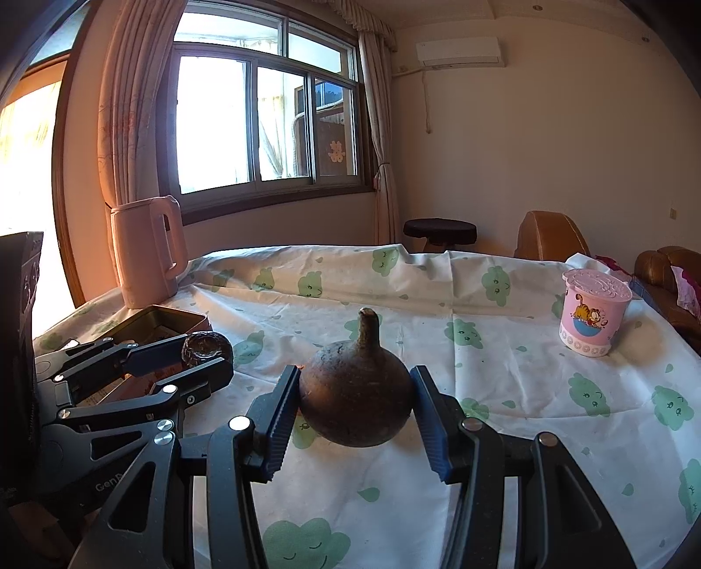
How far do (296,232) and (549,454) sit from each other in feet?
5.788

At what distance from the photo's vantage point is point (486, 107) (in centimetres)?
166.5

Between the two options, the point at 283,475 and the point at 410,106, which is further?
the point at 410,106

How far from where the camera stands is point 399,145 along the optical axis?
2246 millimetres

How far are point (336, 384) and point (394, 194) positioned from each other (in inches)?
96.46

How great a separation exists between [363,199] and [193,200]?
1451mm

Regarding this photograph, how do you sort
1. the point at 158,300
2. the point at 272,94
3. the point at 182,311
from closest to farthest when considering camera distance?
the point at 182,311 → the point at 158,300 → the point at 272,94

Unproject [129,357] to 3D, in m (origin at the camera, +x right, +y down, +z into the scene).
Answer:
(-0.140, 0.035, 0.122)

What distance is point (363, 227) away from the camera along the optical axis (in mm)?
2277

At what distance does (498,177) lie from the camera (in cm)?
189.4

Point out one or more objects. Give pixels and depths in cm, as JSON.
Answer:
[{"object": "tall stem", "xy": [369, 333], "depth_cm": 10.0}]

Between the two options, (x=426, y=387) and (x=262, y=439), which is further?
(x=426, y=387)

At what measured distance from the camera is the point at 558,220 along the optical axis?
1.029 metres

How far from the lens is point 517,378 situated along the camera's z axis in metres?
0.221

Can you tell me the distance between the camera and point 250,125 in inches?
49.52

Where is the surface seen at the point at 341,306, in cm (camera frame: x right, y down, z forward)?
(-1.8, 0.7, 38.5)

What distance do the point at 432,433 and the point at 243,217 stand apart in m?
1.506

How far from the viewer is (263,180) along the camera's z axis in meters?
1.461
